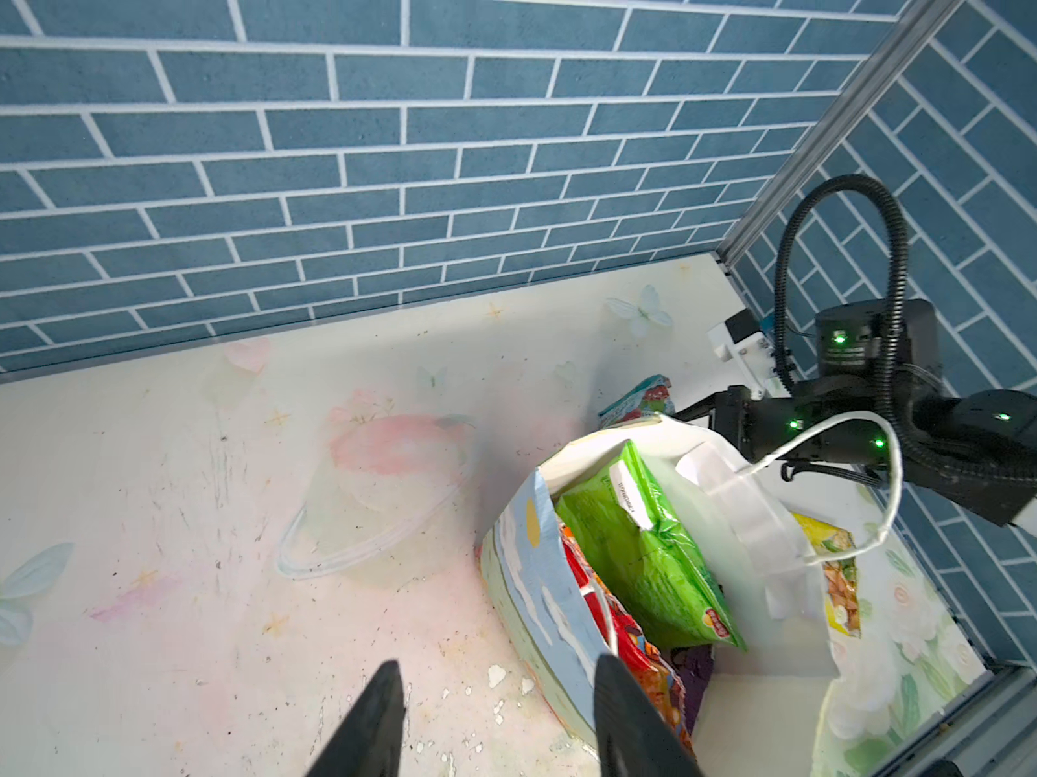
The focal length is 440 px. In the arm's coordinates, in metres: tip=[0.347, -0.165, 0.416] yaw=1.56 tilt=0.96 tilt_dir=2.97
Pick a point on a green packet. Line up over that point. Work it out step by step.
Green packet: at (641, 551)
Going straight down, the gripper lands at: (409, 658)
Error right in the picture ≈ 0.170 m
Error up in the picture ≈ 0.072 m
Picture right, in the arm's axes = (cos(yaw), sin(yaw)) = (cos(1.56), sin(1.56)) = (0.011, 1.000)
Picture up, in the arm's axes = (-sin(yaw), cos(yaw)) = (-1.000, 0.011)
Move = error right * picture right + error up * picture up = 0.170 * (0.011, 1.000) + 0.072 * (-1.000, 0.011) = (-0.070, 0.171) m
New position = tip + move = (0.347, -0.165) + (-0.070, 0.171) = (0.277, 0.006) m
Distance to move = sqrt((-0.070)^2 + 0.171^2) = 0.185 m
Lined up already (within 0.02 m)? 0.185 >= 0.02, so no
